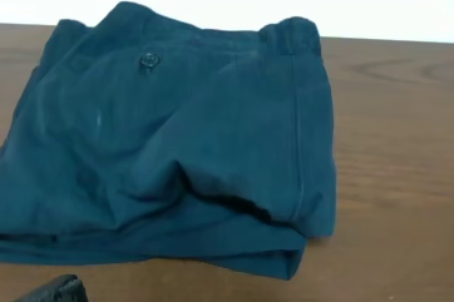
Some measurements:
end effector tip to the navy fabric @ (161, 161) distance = 169 millimeters
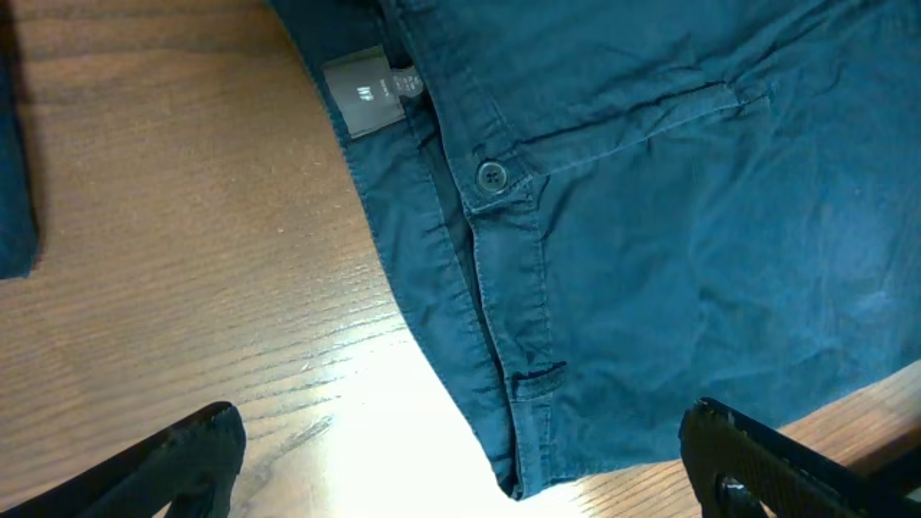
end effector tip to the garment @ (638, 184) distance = 212 millimeters
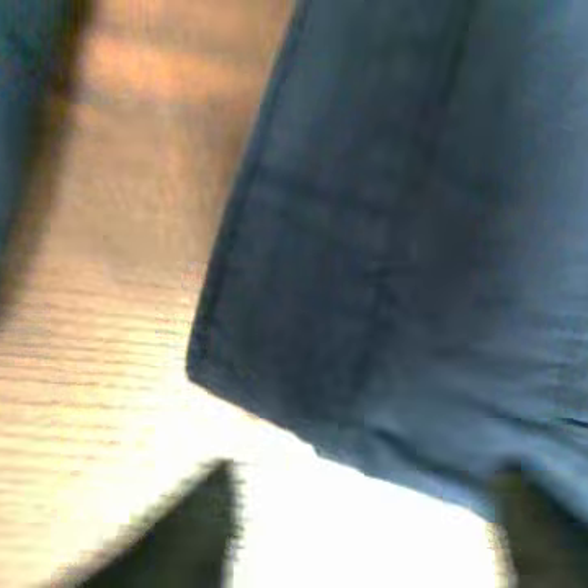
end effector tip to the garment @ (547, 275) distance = 70 millimeters
